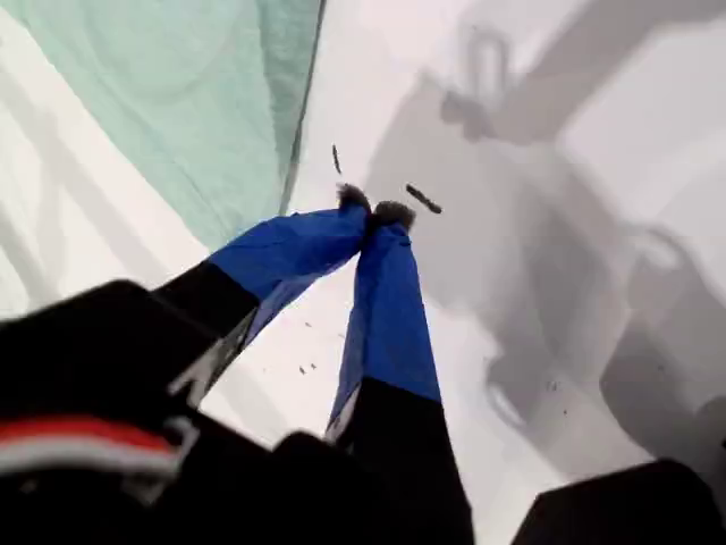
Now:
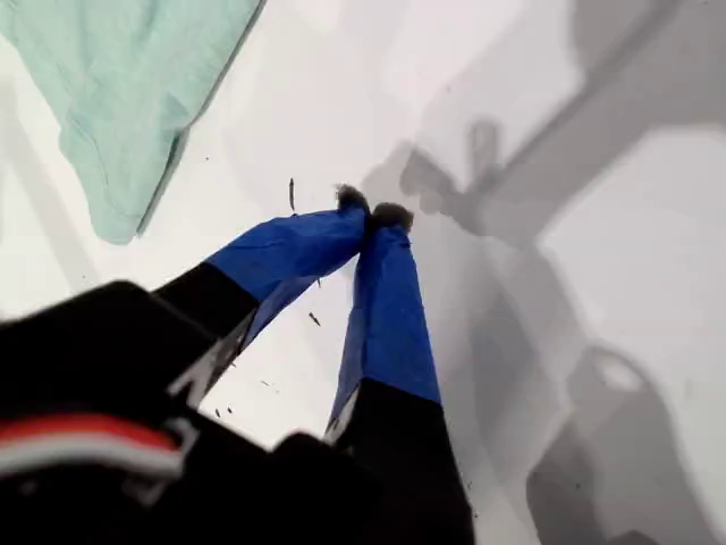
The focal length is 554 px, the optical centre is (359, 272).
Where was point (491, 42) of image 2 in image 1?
out of view
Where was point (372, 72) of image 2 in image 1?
out of view
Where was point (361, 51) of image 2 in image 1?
out of view
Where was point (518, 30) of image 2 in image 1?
out of view
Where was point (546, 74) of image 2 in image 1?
out of view
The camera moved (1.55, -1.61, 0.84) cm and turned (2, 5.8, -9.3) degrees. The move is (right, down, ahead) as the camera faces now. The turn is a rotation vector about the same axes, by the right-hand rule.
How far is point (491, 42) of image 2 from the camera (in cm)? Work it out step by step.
Match in image 1: out of view, so can't triangulate
Estimated depth ≈ 13.3 cm
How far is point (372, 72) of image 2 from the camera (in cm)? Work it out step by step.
Match in image 1: out of view, so can't triangulate
Estimated depth ≈ 15.5 cm
